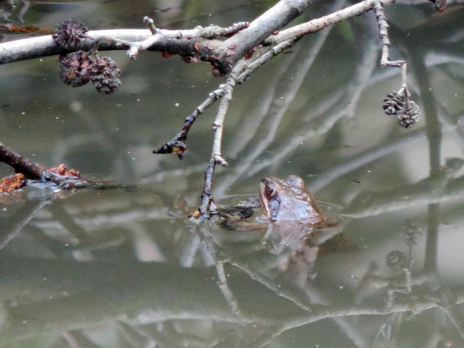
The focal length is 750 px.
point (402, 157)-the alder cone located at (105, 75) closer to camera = alder cone located at (105, 75)
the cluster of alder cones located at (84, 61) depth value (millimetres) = 296
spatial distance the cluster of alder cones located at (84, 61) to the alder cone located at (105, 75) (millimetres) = 10
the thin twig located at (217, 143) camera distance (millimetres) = 328
